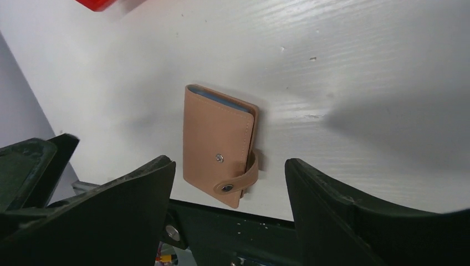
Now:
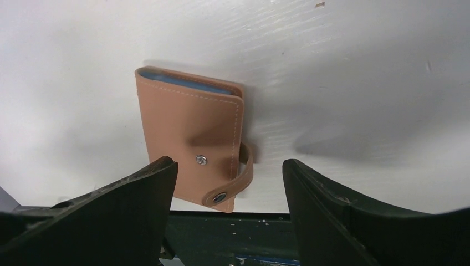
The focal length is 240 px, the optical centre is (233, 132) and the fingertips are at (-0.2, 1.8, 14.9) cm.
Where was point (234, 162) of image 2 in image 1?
[243, 162]
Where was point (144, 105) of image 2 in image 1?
[186, 110]
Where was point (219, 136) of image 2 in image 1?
[234, 142]
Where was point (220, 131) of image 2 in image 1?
[235, 138]
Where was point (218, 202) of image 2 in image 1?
[226, 192]
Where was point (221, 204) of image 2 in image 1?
[229, 196]
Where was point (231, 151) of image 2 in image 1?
[241, 154]
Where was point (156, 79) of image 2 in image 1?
[198, 93]
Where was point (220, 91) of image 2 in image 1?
[240, 109]
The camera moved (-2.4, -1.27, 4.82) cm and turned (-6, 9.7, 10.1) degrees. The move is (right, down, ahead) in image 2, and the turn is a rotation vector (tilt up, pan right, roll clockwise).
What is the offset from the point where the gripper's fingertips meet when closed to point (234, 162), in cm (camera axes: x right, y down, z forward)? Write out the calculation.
In image 1: (243, 162)
Lens distortion: small
Without the rotation = (243, 162) rotated by (6, -9.7, -10.1) degrees = (205, 138)
Parallax in x = 205 − 234 = -29 px
Pixels from centre = 205 − 233 = -28 px
Depth = (focal length × move right − pixels from centre × move ahead) / parallax = (240 × (-2.4) − (-28) × 4.82) / (-29) = (-576 − (-134.96)) / (-29) = -441.04 / (-29) = 15.2 cm
Right of the camera = (x − centre x) × depth / focal length = (234 − 233) × 15.2 / 240 = 0.1 cm
Down from the camera = (y − centre y) × depth / focal length = (162 − 132) × 15.2 / 240 = 1.9 cm
From the fingertips = (right, down, depth) − fingertips = (0.1, 1.9, 15.2) − (-0.2, 1.8, 14.9) = (0.3, 0.1, 0.3) cm
Would closing now pinch that exact spot? yes
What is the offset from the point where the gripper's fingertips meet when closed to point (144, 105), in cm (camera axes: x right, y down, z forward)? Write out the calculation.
In image 1: (186, 110)
Lens distortion: small
Without the rotation = (186, 110) rotated by (6, -9.7, -10.1) degrees = (135, 96)
Parallax in x = 135 − 144 = -9 px, too small to triangulate
Estimated depth ≈ 15.4 cm
Right of the camera = (x − centre x) × depth / focal length = (144 − 233) × 15.4 / 240 = -5.7 cm
Down from the camera = (y − centre y) × depth / focal length = (105 − 132) × 15.4 / 240 = -1.7 cm
From the fingertips = (right, down, depth) − fingertips = (-5.7, -1.7, 15.4) − (-0.2, 1.8, 14.9) = (-5.5, -3.5, 0.5) cm
Would closing now pinch that exact spot? no
